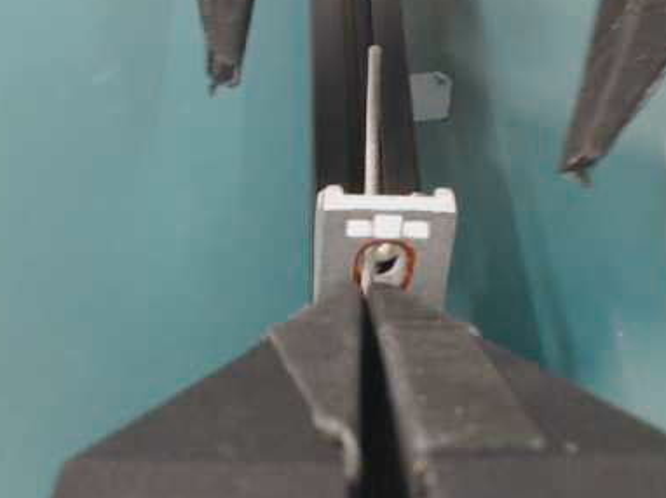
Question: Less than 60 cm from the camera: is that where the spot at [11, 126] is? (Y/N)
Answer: Y.

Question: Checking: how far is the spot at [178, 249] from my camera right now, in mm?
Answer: ~233 mm.

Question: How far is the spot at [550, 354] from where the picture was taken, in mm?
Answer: ~223 mm.

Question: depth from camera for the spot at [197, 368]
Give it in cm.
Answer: ~21.4 cm.

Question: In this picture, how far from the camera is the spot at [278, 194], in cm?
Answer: ~24.5 cm.

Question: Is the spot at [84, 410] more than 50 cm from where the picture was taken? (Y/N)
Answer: N.

